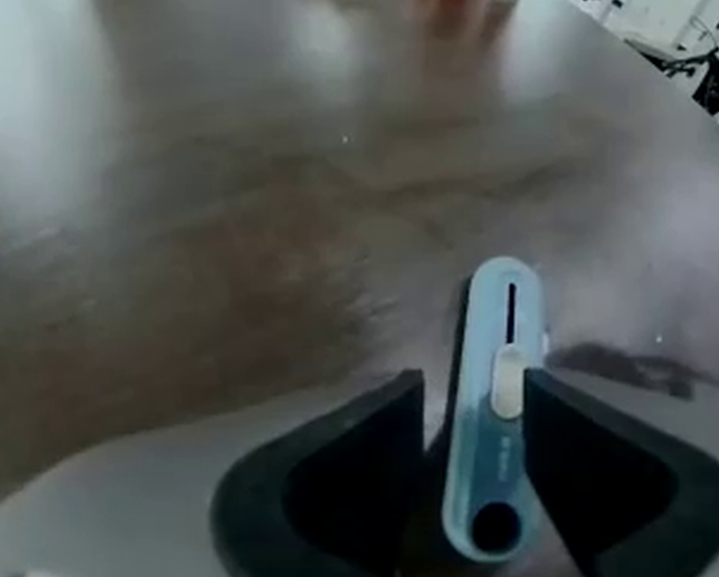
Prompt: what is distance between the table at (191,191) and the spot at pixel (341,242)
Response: It's about 7.0 cm.

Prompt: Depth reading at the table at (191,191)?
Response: About 15.5 cm from the camera.

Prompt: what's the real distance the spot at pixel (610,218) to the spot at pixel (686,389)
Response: Just about 10.0 cm.

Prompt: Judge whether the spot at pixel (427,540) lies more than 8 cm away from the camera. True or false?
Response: True

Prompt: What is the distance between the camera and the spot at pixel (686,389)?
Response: The spot at pixel (686,389) sits about 12.4 cm away.

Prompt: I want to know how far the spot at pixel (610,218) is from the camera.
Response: Around 16.3 cm.

